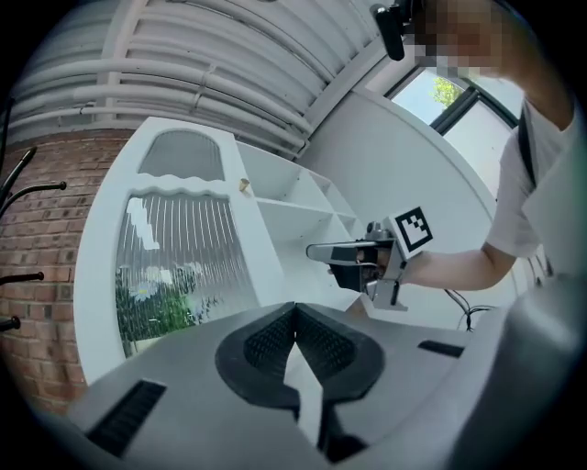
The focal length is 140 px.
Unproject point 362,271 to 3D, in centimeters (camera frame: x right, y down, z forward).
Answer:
(11.6, 6.2, 21.3)

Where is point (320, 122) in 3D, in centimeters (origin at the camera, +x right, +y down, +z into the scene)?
(29.4, -121.8, 125.3)

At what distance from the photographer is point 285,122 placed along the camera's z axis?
1302 mm

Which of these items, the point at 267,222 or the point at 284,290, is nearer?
the point at 284,290

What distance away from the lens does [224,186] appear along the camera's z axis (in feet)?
0.86

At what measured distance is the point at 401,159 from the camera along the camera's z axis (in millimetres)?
809

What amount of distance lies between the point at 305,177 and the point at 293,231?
12.56 inches

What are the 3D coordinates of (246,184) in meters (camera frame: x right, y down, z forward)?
(-0.099, -0.106, 0.273)

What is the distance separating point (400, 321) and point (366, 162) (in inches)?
46.27

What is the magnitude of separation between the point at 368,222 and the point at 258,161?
3.017ft

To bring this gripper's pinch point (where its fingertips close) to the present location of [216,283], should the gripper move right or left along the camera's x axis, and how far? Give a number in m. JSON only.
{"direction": "left", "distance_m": 0.122}

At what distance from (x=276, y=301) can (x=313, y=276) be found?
47.3 centimetres

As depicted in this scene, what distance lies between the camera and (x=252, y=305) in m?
0.18

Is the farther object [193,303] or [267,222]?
[267,222]

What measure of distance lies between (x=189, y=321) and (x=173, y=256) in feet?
0.30

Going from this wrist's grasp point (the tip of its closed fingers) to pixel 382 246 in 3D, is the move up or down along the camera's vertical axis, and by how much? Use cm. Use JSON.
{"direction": "up", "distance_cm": 3.6}

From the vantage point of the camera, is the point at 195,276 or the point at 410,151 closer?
the point at 195,276

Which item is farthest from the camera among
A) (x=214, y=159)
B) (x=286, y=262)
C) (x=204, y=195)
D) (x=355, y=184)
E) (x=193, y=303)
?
(x=355, y=184)

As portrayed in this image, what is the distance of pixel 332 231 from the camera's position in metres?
0.60

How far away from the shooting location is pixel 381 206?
95.2 centimetres

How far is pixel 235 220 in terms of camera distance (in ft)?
0.78

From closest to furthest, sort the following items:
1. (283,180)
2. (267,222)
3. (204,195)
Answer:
1. (204,195)
2. (267,222)
3. (283,180)

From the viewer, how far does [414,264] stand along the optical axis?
0.17 meters

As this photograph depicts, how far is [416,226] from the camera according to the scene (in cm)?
15.5

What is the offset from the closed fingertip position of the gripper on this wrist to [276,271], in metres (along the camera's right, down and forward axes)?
(-0.036, 0.008, 0.117)

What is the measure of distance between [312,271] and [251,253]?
1.604 ft

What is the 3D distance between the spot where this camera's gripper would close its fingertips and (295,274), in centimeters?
49.6
